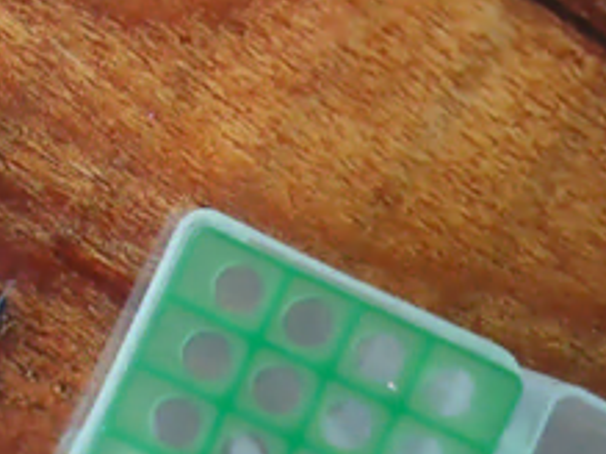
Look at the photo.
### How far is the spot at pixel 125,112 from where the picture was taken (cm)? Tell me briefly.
42.3 cm or so.

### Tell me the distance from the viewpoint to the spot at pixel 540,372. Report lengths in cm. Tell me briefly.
Estimated at 45.0 cm.

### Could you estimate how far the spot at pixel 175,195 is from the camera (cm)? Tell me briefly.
Depth: 42.7 cm.

